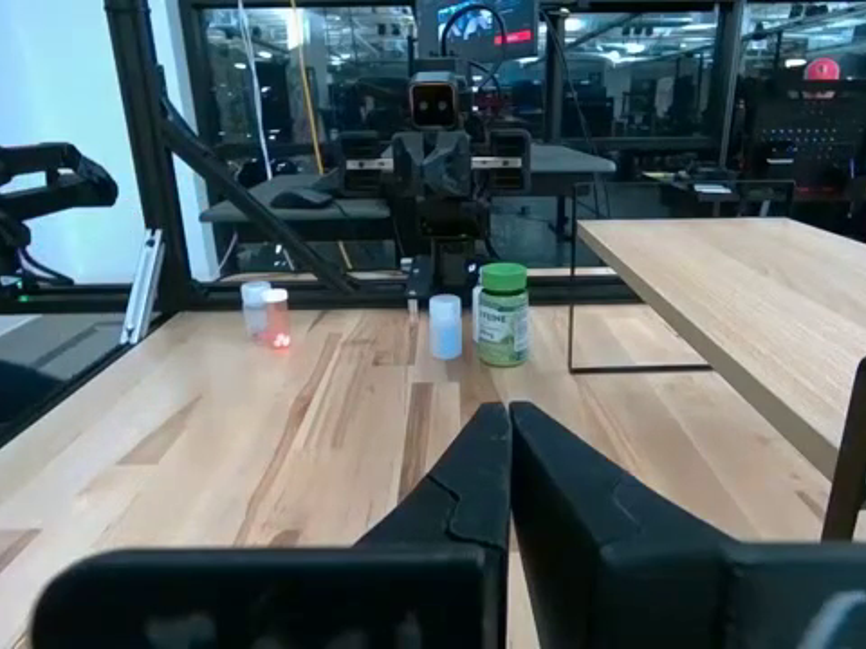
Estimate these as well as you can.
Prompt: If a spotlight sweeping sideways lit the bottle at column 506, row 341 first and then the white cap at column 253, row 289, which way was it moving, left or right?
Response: Left

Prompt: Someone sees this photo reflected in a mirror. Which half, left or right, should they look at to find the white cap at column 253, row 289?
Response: Right

